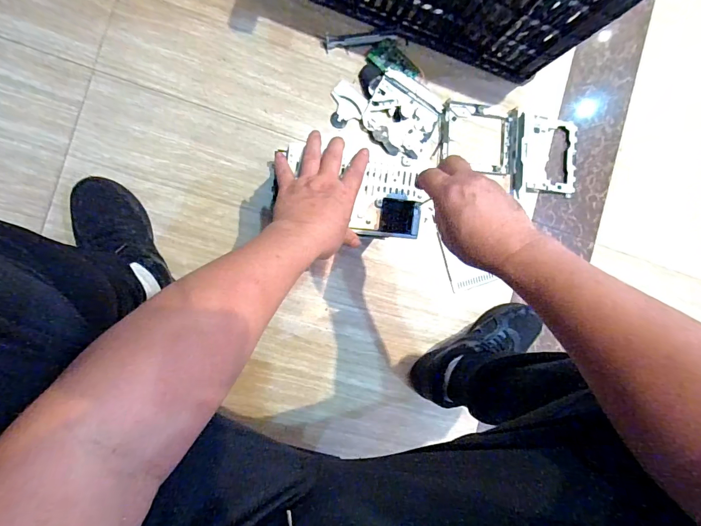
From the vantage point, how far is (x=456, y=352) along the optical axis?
24.52 inches

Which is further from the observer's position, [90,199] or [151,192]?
[151,192]

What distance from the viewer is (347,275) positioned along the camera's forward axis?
676 millimetres

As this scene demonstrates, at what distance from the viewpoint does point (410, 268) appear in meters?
0.696

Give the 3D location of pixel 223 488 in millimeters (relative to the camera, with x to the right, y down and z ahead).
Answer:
(-102, 181, 304)

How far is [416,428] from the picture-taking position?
2.260 feet

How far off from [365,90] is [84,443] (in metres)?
0.655

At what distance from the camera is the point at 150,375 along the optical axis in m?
0.209

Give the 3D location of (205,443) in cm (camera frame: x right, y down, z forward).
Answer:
(-12.0, 15.0, 31.5)

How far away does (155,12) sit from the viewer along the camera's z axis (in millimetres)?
636

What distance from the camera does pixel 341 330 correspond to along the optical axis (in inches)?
26.58

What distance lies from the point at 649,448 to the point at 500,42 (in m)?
0.653

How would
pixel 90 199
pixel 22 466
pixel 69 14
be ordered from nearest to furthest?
pixel 22 466
pixel 90 199
pixel 69 14

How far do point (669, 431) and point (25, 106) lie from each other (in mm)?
883

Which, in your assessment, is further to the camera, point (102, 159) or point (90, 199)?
point (102, 159)

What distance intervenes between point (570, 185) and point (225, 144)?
0.666 m

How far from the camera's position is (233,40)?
2.130ft

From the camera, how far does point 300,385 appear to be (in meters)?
0.658

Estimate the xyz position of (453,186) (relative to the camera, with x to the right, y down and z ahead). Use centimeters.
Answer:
(9.4, -7.0, 34.5)

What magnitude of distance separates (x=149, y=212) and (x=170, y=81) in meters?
0.225

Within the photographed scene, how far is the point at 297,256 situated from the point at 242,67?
47.1 centimetres

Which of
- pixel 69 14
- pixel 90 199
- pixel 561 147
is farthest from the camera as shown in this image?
pixel 561 147

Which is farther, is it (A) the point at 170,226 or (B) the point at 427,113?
(B) the point at 427,113
